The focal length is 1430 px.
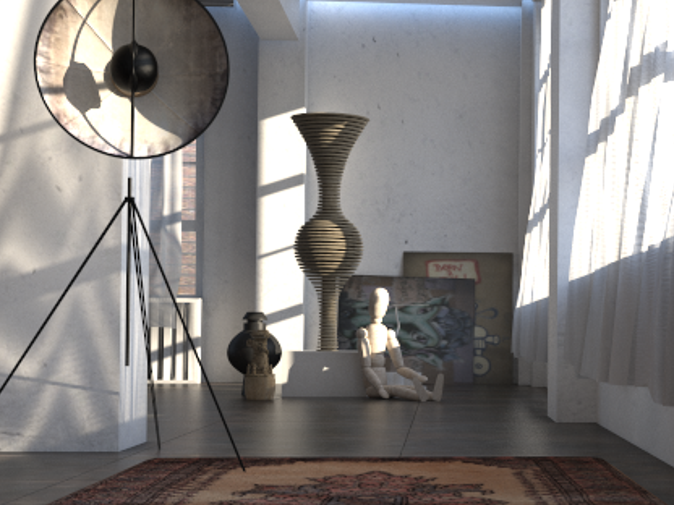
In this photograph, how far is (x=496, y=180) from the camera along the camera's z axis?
1517 cm

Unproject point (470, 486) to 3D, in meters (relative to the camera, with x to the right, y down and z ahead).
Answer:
(0.43, 0.77, 4.69)

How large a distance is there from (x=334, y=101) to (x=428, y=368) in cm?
298

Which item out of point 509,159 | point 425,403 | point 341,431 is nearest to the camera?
point 341,431

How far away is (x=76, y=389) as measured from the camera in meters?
6.34

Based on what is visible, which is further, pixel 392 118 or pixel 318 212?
pixel 392 118

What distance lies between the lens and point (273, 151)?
15.0 metres

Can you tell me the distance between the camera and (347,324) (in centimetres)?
1496

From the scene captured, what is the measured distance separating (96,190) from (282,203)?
857 centimetres

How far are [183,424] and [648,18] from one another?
3819mm

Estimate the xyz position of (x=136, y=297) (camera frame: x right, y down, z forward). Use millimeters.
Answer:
(-879, 203, 6673)

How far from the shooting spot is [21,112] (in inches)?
253

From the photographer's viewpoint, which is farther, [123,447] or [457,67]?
[457,67]

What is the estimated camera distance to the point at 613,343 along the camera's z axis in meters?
5.41

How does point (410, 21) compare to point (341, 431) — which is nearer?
point (341, 431)

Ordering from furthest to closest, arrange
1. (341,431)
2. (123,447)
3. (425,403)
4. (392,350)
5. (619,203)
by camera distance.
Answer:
(392,350)
(425,403)
(341,431)
(123,447)
(619,203)

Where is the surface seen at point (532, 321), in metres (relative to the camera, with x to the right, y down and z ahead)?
(1.48, 0.52, 10.93)

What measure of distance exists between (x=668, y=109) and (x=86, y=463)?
265 cm

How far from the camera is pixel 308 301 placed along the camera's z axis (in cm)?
1524

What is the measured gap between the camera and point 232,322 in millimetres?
15282

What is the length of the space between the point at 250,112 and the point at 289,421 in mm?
7426

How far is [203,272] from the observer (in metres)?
15.4

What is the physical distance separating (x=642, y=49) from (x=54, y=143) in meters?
2.52
